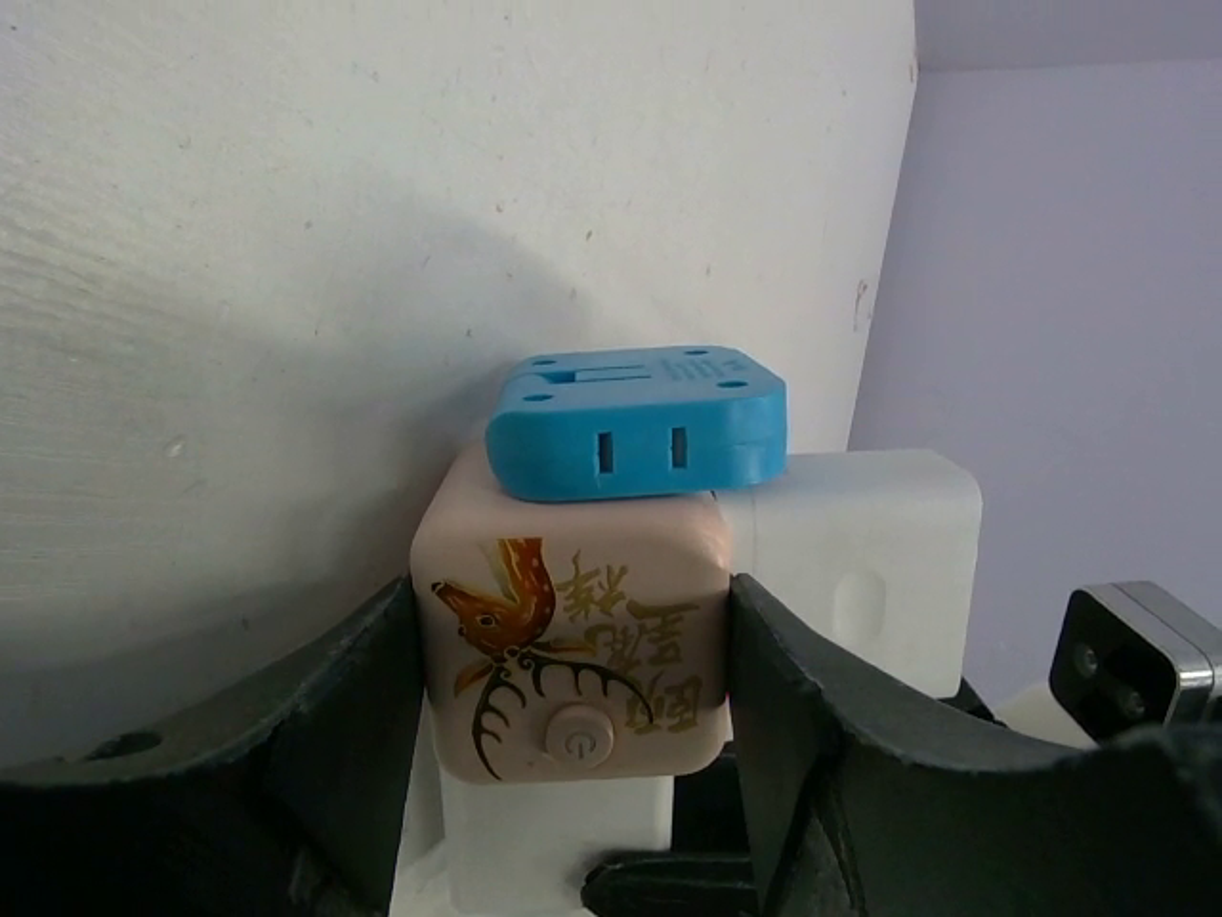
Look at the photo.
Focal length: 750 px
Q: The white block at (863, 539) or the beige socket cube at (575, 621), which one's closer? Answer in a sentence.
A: Between the beige socket cube at (575, 621) and the white block at (863, 539), the one that comes first in depth is the beige socket cube.
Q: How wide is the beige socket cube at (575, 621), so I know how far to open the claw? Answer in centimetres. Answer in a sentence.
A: The width across the beige socket cube at (575, 621) works out to 5.3 cm.
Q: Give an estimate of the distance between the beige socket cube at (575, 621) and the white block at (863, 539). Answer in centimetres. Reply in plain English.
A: Straight-line distance, the beige socket cube at (575, 621) to the white block at (863, 539): 6.3 cm.
